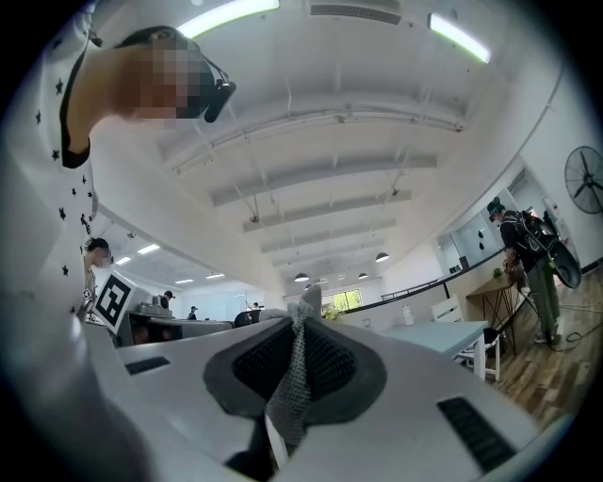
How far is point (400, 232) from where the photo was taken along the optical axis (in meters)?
4.958

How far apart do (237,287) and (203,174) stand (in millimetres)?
4331

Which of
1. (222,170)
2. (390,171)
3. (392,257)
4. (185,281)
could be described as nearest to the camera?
(222,170)

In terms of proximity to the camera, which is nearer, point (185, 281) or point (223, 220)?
point (223, 220)

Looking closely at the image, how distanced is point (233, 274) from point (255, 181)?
2.335 m

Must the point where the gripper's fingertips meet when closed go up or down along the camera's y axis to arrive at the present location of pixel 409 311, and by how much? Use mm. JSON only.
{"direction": "down", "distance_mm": 514}

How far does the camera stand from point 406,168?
263.5cm

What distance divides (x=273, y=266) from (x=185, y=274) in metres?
3.845

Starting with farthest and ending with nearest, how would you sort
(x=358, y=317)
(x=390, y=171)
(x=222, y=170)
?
(x=390, y=171), (x=222, y=170), (x=358, y=317)

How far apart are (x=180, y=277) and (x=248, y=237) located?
3663 mm

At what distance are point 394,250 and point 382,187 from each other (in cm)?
323.4

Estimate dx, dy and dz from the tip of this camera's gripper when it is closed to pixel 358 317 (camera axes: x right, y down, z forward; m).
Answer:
(0.524, 0.609, 1.059)

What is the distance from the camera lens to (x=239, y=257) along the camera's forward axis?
3.886 metres

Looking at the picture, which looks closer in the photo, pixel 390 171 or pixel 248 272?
pixel 390 171

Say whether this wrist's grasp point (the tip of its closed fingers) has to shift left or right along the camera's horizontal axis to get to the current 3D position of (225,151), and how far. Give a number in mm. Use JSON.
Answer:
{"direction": "left", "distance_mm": 1137}

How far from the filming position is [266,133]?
5.642ft

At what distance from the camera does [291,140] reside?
82.28 inches

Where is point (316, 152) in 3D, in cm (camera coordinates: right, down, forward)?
(26.8, -173.8, 238.7)

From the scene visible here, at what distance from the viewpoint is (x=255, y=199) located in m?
2.917

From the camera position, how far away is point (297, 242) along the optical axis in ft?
17.448

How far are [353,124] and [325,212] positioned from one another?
93.55 inches

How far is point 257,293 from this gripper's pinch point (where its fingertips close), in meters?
5.589

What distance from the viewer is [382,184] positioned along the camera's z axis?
343.7 centimetres

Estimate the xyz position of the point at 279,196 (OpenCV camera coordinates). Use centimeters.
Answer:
(-54.8, -119.6, 333.2)

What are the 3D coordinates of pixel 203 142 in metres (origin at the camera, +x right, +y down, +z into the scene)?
(-1.395, -1.468, 1.525)

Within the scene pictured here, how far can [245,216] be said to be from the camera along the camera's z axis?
3.703m
